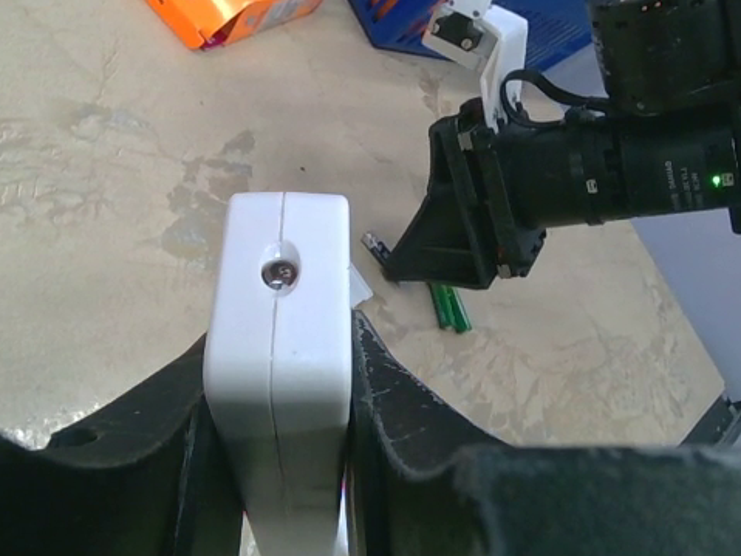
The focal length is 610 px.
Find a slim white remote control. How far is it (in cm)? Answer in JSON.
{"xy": [280, 310], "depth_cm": 8.0}
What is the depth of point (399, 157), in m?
0.495
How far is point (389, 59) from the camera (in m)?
0.562
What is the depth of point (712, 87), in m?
0.260
